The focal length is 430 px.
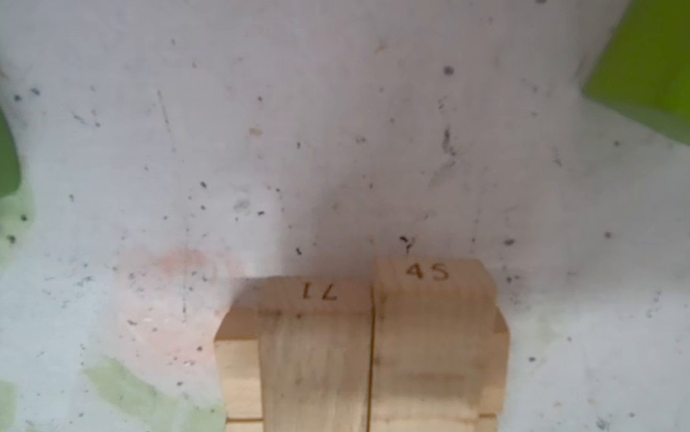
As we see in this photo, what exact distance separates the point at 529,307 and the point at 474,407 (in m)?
0.036

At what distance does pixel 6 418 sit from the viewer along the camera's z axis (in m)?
0.137

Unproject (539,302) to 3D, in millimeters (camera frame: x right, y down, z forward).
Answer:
(54, 23, 118)

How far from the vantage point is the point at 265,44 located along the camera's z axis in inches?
3.92

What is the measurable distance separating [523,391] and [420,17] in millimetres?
102

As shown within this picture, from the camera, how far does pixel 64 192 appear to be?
0.367ft

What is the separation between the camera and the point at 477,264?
105 mm

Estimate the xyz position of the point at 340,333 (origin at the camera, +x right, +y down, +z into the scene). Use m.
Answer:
(-0.001, 0.024, 0.090)

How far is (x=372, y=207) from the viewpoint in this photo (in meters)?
0.111

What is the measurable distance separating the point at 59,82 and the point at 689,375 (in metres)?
0.185

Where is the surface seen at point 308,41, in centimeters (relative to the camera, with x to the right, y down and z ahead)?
(-0.8, -3.6, 9.9)

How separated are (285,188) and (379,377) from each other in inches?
1.92

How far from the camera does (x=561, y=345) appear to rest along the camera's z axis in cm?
12.2

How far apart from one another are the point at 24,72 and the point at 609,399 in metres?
0.178

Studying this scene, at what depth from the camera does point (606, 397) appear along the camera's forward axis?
0.417 ft

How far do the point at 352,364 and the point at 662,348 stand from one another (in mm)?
94

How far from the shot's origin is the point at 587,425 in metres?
0.131

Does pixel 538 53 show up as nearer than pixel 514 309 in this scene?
Yes

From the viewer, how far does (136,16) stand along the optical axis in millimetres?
99
